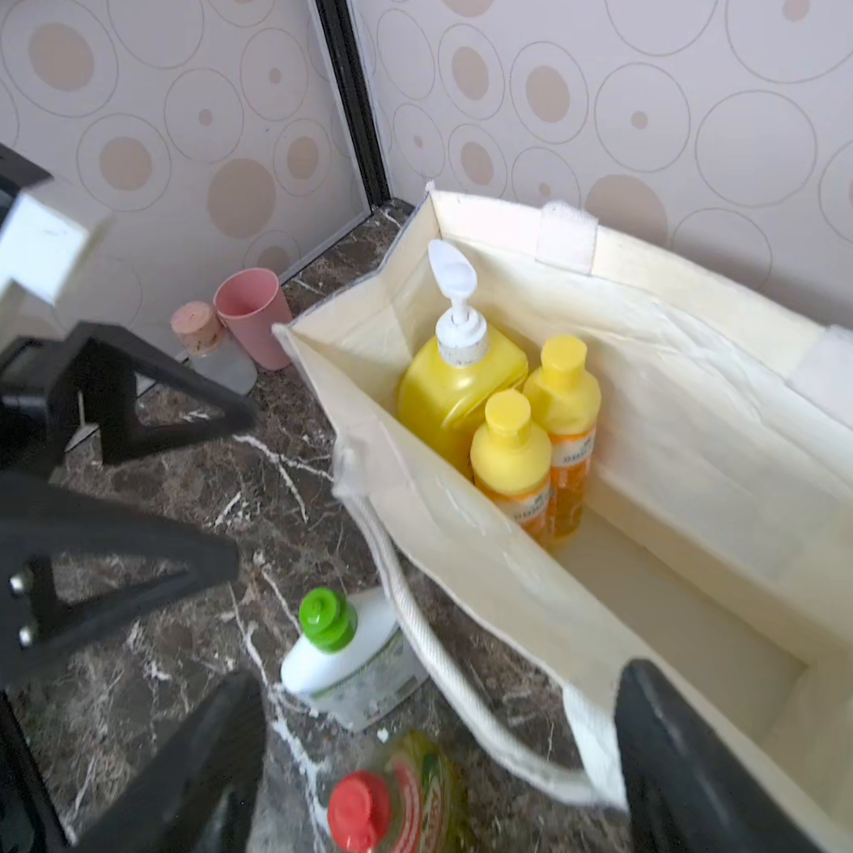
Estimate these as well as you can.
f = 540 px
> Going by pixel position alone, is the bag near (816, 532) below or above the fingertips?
Above.
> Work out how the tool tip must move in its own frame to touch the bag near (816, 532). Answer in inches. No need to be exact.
Right: 9 in, then down: 5 in, then forward: 8 in.
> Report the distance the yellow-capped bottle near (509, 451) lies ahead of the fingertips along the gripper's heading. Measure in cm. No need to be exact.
About 22 cm.
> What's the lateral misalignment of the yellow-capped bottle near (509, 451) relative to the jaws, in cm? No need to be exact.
Right: 4 cm.
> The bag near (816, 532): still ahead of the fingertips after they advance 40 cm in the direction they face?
Nope.
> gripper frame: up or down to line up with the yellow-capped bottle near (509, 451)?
Down.
